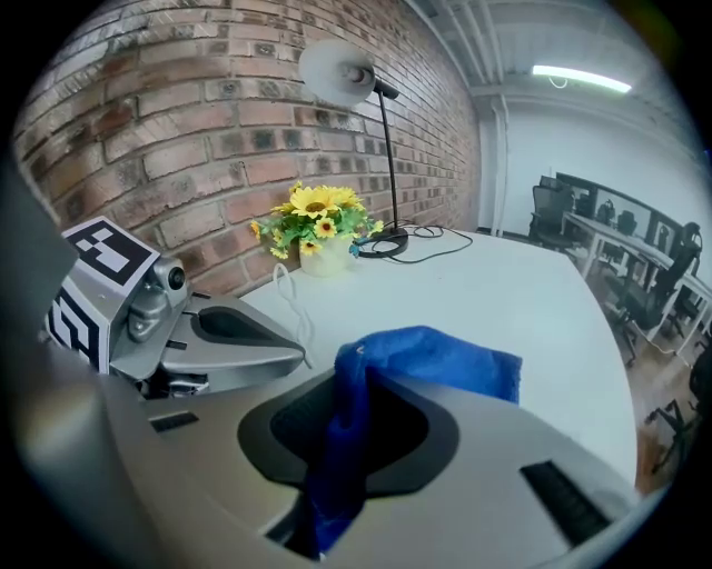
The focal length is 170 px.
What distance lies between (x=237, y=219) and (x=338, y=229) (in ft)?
0.642

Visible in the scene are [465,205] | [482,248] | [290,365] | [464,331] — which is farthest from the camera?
[465,205]

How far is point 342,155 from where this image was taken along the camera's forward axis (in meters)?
0.381

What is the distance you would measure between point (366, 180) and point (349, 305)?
41.9 cm

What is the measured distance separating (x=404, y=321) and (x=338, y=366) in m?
0.133

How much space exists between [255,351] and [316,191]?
27.6 cm

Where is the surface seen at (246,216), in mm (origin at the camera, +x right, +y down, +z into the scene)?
(-205, -128, 275)

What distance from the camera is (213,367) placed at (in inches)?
3.03

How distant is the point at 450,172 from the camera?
1.006 meters

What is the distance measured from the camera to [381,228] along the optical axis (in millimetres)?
289

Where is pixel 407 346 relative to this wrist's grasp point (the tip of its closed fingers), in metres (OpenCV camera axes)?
(0.044, -0.009, 0.003)

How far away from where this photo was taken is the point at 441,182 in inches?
36.00

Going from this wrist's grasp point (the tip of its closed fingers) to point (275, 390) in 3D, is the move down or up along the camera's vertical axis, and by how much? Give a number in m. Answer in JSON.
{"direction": "down", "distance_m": 0.053}

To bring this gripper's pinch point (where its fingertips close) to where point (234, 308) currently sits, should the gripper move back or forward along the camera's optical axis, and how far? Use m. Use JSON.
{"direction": "forward", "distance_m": 0.026}

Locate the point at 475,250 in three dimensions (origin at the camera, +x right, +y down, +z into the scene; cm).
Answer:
(30.1, -8.0, 35.9)

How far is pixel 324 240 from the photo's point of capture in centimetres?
27.5

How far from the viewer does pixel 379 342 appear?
0.338 feet

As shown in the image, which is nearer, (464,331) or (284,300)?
(464,331)

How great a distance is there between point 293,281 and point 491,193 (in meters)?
3.697

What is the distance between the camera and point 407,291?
0.835 feet

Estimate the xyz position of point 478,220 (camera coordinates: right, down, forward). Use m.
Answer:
(2.390, -1.199, 2.672)

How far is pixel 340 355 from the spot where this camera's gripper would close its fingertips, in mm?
16

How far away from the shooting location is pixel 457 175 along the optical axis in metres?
1.167

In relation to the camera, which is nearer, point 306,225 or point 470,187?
point 306,225

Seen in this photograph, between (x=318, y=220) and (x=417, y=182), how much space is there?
2.271 ft

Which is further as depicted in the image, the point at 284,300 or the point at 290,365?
the point at 284,300

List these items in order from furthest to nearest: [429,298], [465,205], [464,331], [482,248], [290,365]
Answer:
[465,205], [482,248], [429,298], [464,331], [290,365]
